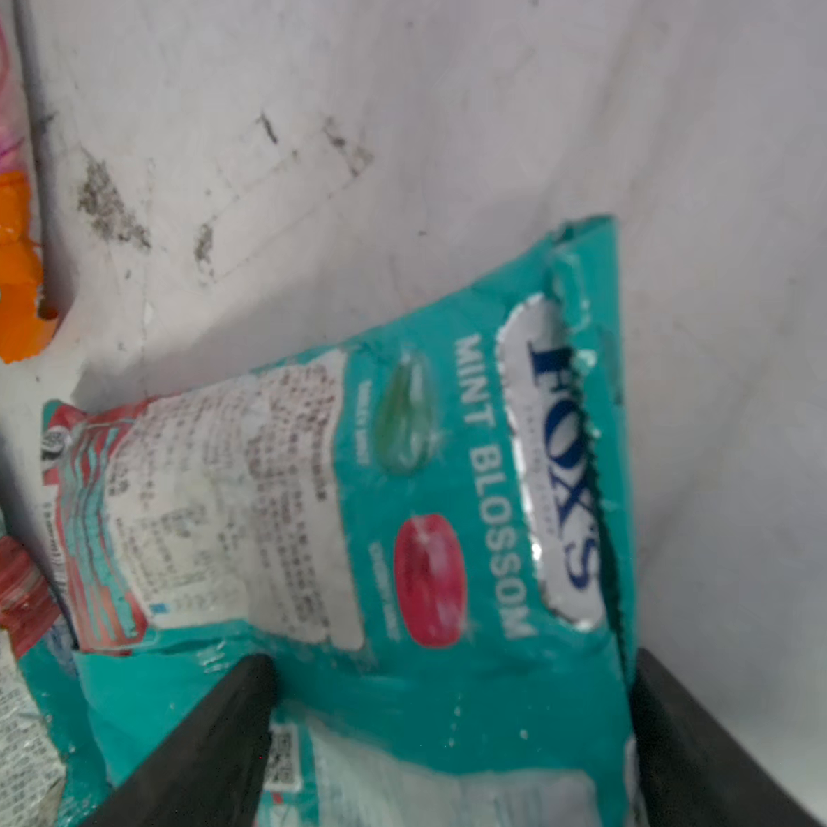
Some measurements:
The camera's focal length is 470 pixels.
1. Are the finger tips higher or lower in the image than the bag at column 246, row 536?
Lower.
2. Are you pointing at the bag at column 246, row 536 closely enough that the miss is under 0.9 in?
No.
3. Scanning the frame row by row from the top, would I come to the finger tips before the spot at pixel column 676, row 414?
No.
